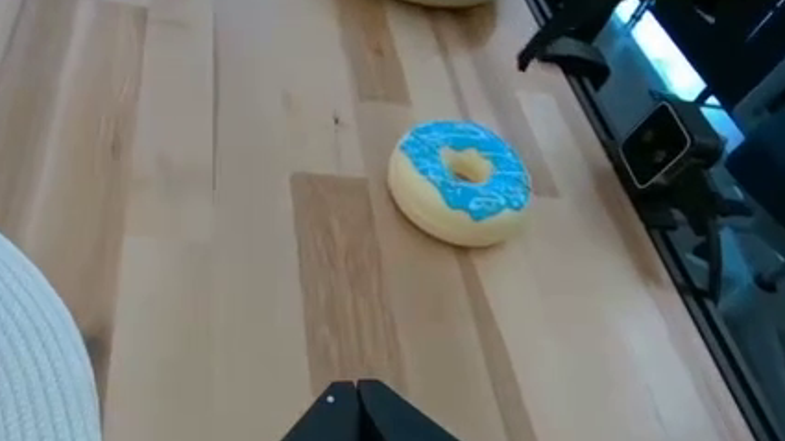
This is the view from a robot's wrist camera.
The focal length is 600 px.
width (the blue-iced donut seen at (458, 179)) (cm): 7.9
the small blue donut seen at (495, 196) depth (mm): 323
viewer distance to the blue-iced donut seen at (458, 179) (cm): 33.2
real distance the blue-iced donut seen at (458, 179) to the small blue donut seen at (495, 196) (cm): 2.3
